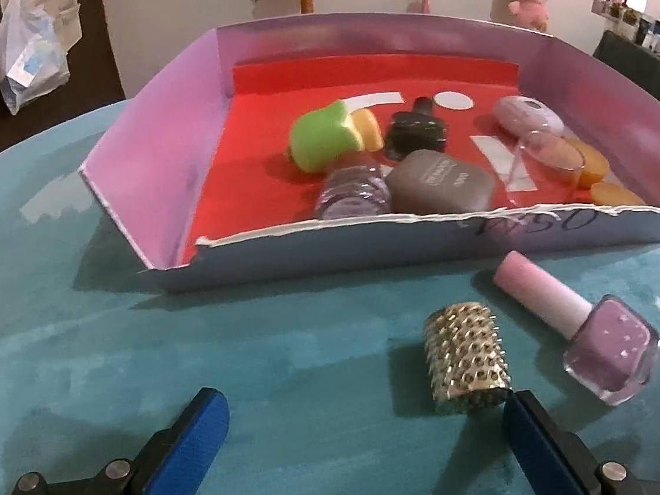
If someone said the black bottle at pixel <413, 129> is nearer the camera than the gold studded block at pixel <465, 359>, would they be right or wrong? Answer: Wrong.
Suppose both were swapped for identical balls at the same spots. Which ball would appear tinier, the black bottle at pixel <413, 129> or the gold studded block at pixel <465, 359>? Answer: The black bottle.
